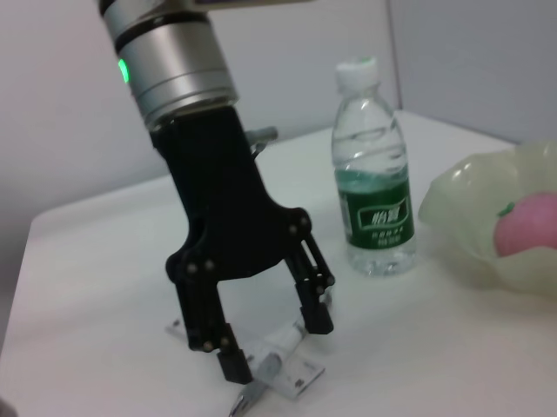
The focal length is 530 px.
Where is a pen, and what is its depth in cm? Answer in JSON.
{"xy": [255, 393], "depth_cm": 34.5}
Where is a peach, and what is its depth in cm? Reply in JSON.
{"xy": [529, 228], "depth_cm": 38.3}
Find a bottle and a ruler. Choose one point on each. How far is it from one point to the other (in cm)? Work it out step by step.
Bottle: pixel (374, 199), depth: about 41.1 cm
Ruler: pixel (292, 374), depth: about 35.4 cm
Offset in the image plane: about 13.6 cm
Depth offset = 41.1 - 35.4 = 5.7 cm
Total distance = sqrt(offset in the image plane^2 + depth offset^2) = sqrt(13.6^2 + 5.7^2) = 14.7 cm
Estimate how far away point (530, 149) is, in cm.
49.0
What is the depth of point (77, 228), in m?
0.675
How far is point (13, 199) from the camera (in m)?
0.752
